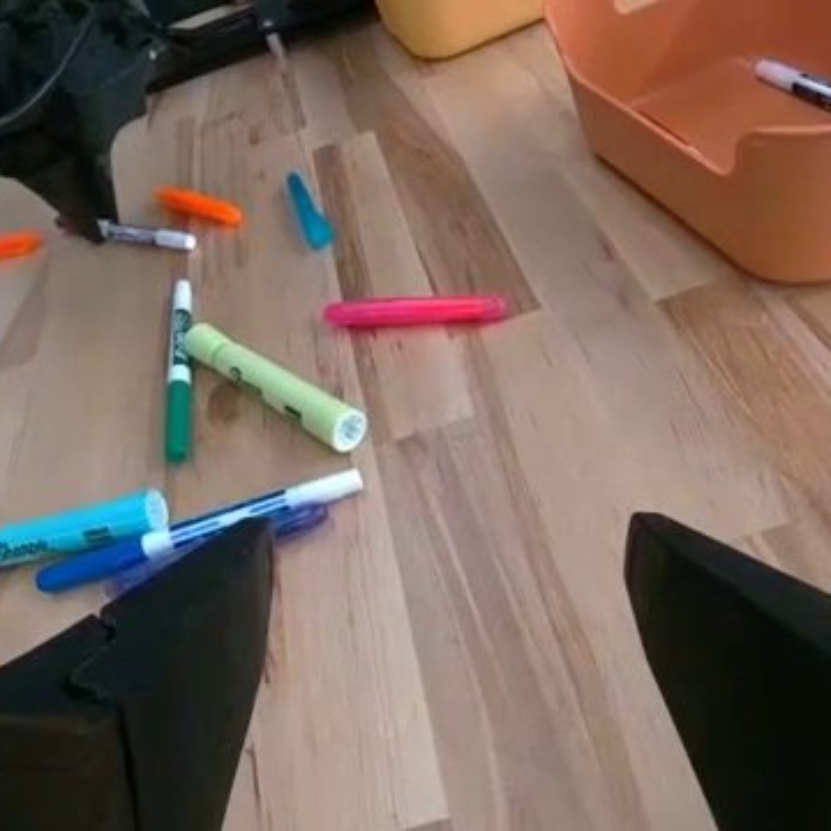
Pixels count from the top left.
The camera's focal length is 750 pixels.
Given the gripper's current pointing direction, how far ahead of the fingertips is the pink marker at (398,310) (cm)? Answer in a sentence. Projected onto the approach axis, the distance from the fingertips to the pink marker at (398,310) comes to 25.1 centimeters.
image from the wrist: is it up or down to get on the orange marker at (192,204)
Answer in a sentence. For the jaws to point directly at the orange marker at (192,204), the camera frame direction is up.
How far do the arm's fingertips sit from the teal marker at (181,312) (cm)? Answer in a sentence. The separation between the fingertips and the teal marker at (181,312) measures 32.5 centimeters.
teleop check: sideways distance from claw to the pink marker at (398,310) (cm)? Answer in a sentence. The side-to-side move that centers the gripper on the pink marker at (398,310) is 0.7 centimeters to the left.
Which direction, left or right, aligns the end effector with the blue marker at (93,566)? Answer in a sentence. In this image, the blue marker at (93,566) sits on the gripper's left.
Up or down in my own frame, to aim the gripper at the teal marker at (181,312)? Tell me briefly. It's down in the gripper's frame.
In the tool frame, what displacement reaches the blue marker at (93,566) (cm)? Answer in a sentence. Move 12.9 centimeters to the left, 10.5 centimeters down and 16.2 centimeters forward.
